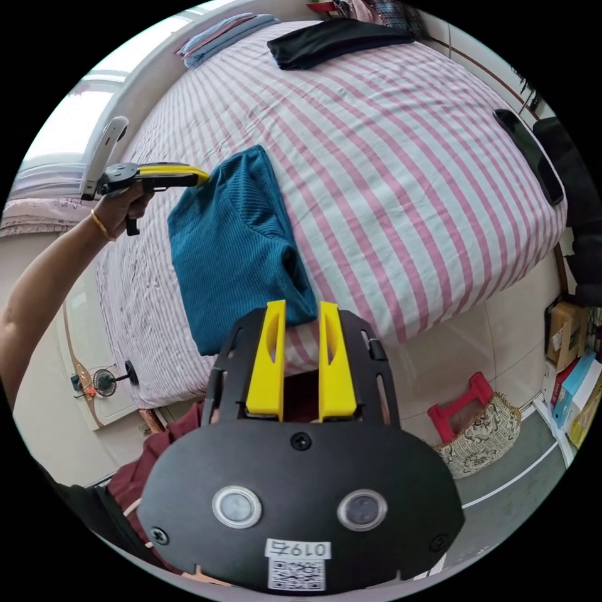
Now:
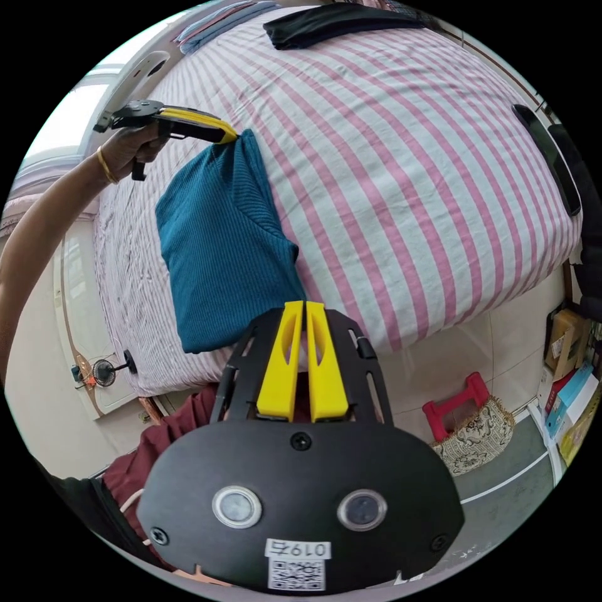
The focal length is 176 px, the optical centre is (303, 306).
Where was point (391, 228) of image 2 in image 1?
[390, 230]
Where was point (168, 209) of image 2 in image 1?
[180, 220]
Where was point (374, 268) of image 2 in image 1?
[377, 264]
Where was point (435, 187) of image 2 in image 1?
[425, 193]
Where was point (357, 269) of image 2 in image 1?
[363, 266]
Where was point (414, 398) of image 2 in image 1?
[419, 403]
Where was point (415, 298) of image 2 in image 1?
[415, 287]
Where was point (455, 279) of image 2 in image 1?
[448, 269]
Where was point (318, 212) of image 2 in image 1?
[327, 218]
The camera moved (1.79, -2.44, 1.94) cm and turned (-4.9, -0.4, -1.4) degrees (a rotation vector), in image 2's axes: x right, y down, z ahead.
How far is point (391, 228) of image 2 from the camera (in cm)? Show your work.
Match in image 1: (390, 230)
Lens distortion: too large to triangulate
Estimated depth ~ 14.6 cm
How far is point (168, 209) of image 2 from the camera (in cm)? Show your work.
Match in image 1: (180, 220)
Lens distortion: too large to triangulate
Estimated depth ~ 24.4 cm
